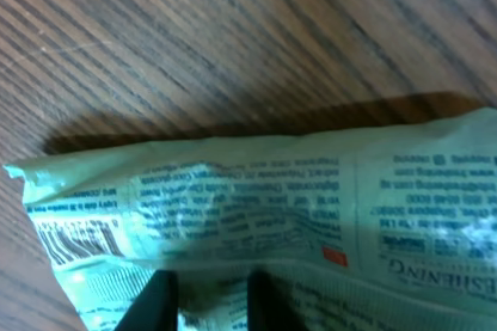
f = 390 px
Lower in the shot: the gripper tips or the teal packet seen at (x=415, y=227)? The gripper tips
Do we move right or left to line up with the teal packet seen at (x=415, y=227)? Right
